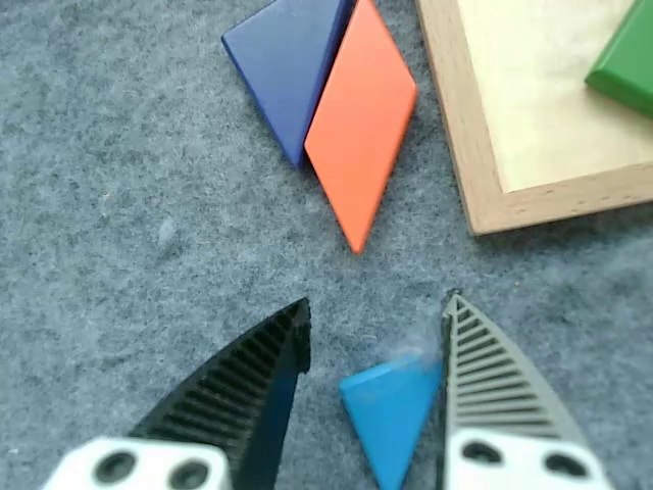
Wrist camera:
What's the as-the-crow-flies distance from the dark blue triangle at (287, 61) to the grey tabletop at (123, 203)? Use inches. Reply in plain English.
About 2.6 inches apart.
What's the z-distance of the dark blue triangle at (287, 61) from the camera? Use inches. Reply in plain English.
The camera is 5.1 inches from the dark blue triangle at (287, 61).
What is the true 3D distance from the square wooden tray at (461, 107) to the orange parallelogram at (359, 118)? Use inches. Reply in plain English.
Roughly 1.1 inches.
